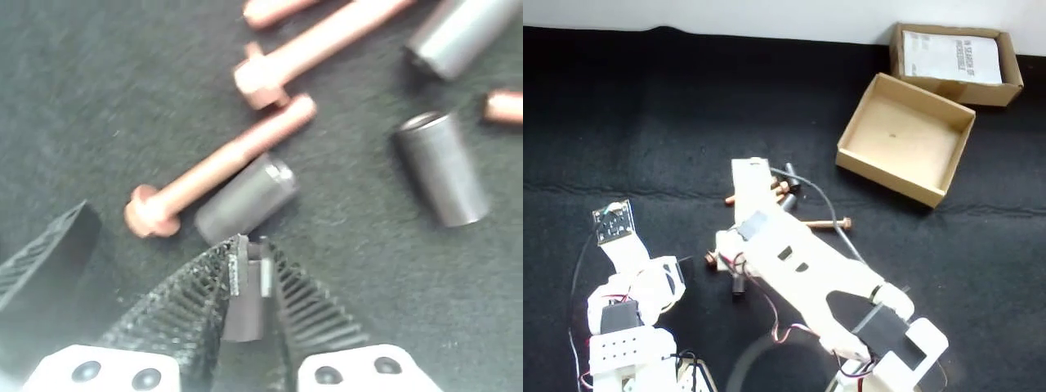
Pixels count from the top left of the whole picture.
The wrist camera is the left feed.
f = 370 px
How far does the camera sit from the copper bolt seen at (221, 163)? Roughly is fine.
134 mm

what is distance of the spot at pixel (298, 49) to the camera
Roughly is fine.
117 mm

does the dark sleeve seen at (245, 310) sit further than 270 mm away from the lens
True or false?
false

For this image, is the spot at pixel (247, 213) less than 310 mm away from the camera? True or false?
true

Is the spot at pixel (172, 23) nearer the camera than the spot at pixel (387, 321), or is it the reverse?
the spot at pixel (172, 23)

